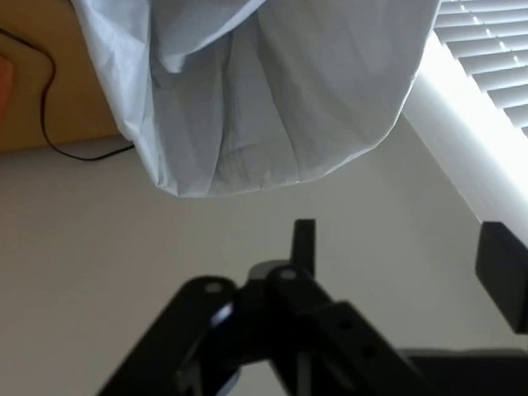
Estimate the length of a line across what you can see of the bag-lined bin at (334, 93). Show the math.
Physical size: about 21.7 cm
Opposite edges: (100, 82), (414, 82)
Size in pixels = 414 - 100 = 314 px
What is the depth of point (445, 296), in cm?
58.3
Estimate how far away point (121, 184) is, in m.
0.640
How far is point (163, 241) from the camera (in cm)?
59.5
